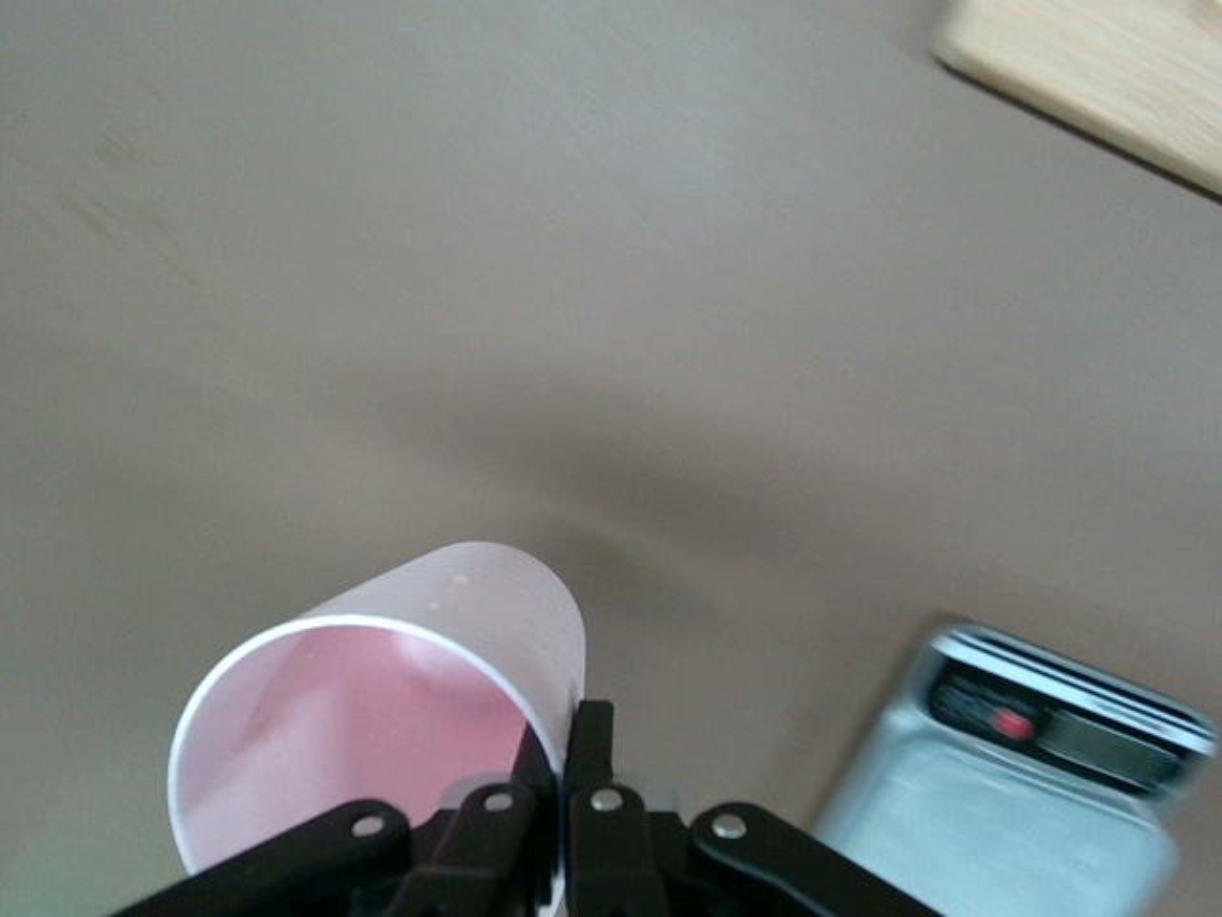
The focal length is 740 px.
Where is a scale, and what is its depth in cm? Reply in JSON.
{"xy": [1012, 788], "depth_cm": 33.3}
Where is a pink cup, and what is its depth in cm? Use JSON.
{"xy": [401, 688], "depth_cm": 21.6}
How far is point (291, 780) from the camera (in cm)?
17.0
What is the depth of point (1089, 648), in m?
0.347
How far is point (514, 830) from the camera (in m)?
0.111
